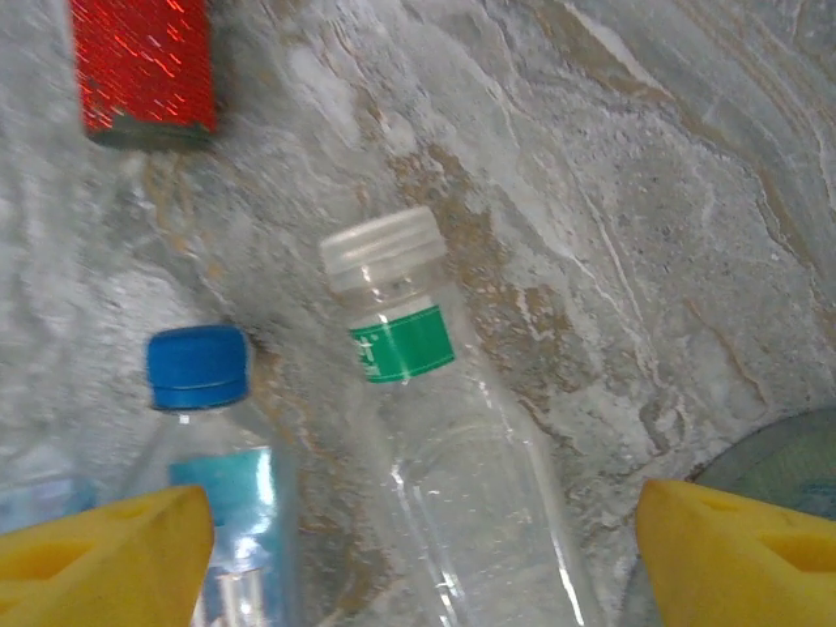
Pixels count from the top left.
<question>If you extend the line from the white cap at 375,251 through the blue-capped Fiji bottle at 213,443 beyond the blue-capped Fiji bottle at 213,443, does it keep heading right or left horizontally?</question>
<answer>Left.</answer>
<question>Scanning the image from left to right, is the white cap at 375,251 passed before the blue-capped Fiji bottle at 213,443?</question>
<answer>No.</answer>
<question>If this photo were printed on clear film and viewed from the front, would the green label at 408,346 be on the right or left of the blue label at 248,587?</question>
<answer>Right.</answer>
